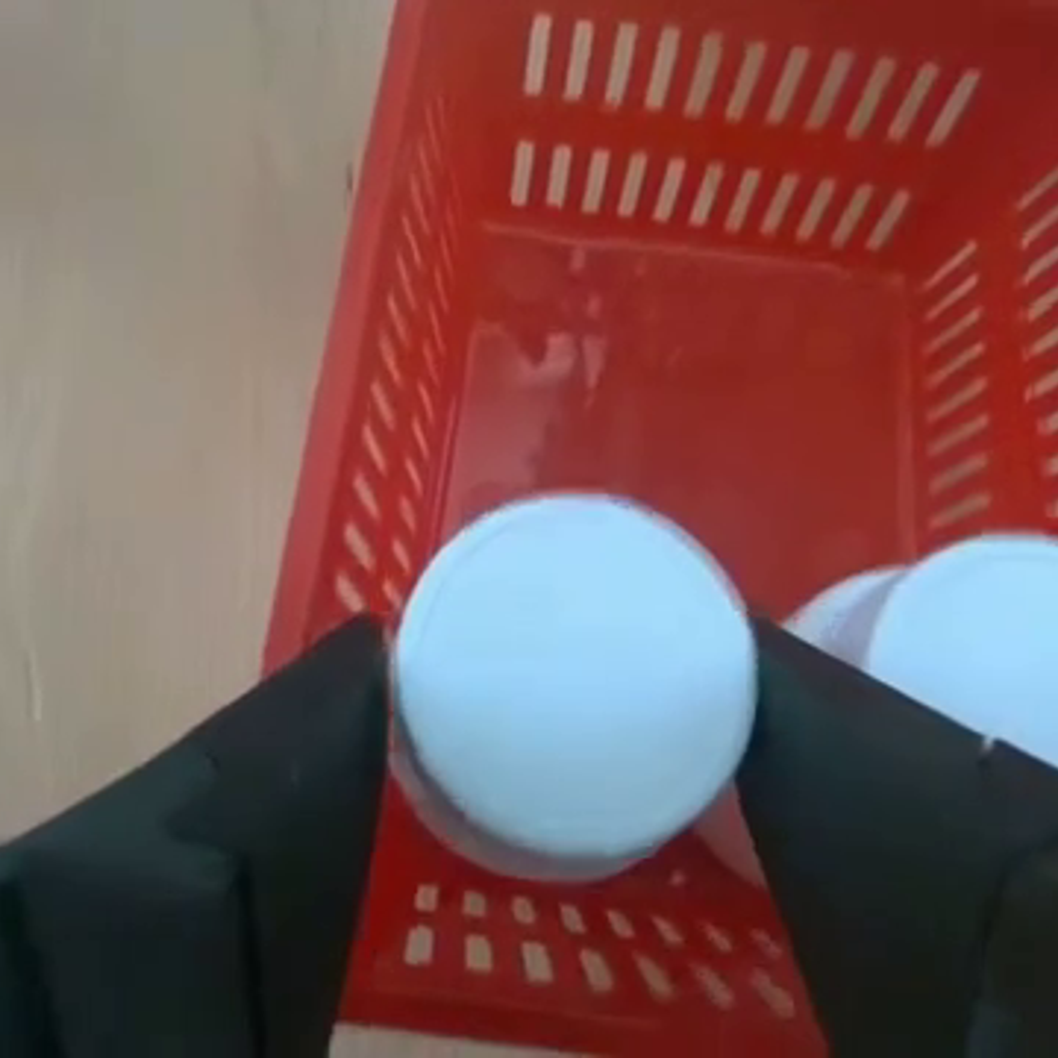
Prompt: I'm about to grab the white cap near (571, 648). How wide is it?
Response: 1.4 in, roughly.

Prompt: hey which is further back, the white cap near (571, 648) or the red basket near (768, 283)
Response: Looks like the red basket.

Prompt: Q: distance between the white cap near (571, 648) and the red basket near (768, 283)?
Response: approx 4.9 in

